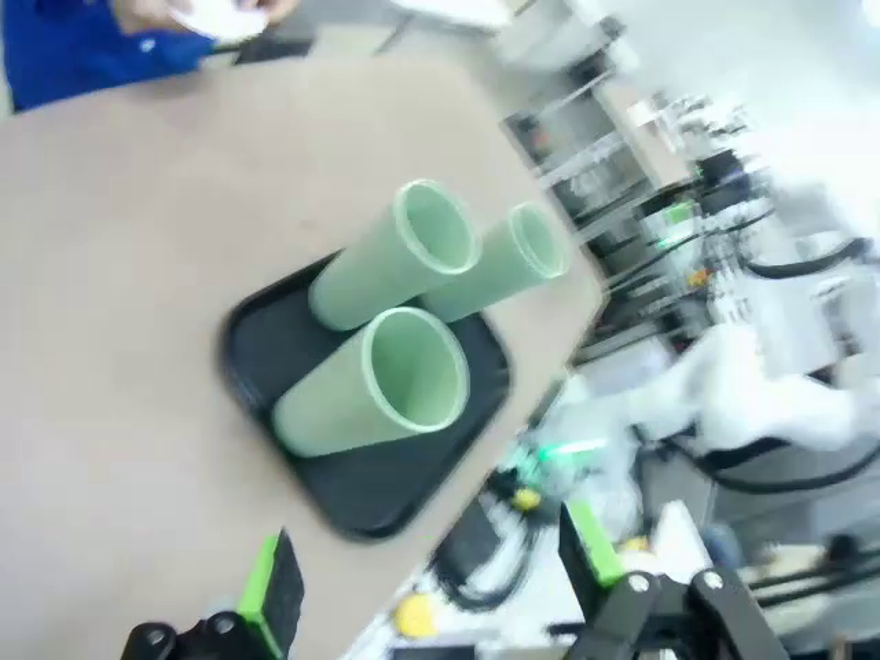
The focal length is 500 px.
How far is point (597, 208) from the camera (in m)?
2.55
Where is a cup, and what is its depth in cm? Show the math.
Position in the image: (332, 409)
Edges: (337, 351), (408, 436)
Apparent size = sqrt((408 - 337)^2 + (436 - 351)^2) = 111 px
Real size: about 7.5 cm
Distance = focal length * real size / apparent size = 500 * 7.5 / 111 = 33.8 cm
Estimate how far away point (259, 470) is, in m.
0.39
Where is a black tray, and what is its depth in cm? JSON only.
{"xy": [367, 488], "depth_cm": 45.3}
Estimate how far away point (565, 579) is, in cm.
84.4
